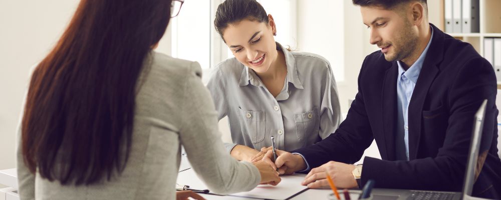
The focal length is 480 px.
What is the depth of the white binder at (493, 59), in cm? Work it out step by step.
Edges: (498, 37), (498, 80)
Real size: about 32.3 cm
Size in pixels = 80 - 37 = 43 px
Depth = focal length * real size / size in pixels = 480 * 32.3 / 43 = 360.6 cm
